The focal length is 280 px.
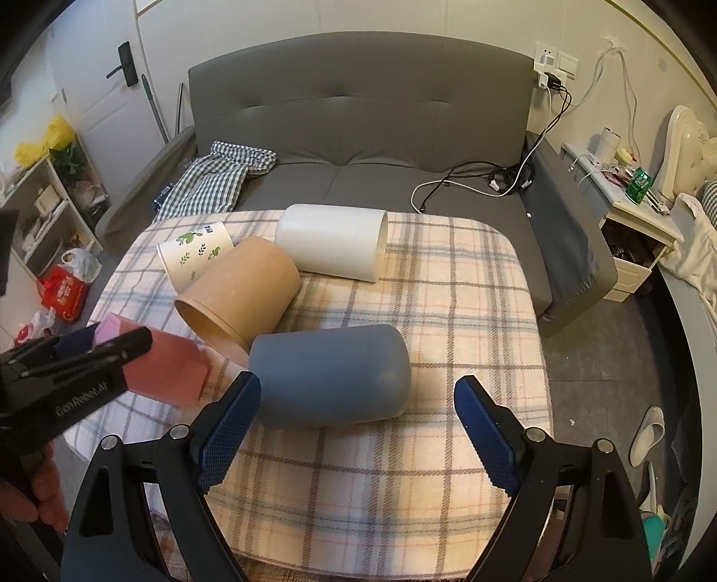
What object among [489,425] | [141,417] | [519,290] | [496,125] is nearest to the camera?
[489,425]

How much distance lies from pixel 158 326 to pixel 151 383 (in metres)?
0.13

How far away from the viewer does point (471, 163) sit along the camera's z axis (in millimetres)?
733

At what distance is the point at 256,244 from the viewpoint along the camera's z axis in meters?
0.22

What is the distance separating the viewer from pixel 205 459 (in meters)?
0.06

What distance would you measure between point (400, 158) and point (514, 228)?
40.6 centimetres

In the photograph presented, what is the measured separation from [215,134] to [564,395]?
148.0cm

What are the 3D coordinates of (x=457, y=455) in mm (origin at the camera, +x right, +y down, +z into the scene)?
(78, 122, 183)

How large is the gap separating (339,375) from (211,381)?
143 mm

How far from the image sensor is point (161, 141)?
0.92 metres

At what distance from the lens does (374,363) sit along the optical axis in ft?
0.54

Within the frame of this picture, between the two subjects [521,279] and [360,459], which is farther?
[521,279]

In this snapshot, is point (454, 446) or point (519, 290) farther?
point (519, 290)

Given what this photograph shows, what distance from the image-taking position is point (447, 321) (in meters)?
0.25

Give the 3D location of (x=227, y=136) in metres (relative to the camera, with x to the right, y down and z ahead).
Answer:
(-0.466, -0.588, 0.778)

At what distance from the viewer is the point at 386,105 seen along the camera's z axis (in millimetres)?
657

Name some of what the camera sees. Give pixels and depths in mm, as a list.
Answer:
- blue-grey cup (331, 376): 162 mm
- pink cup (165, 365): 165 mm

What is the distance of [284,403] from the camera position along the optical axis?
0.16 meters
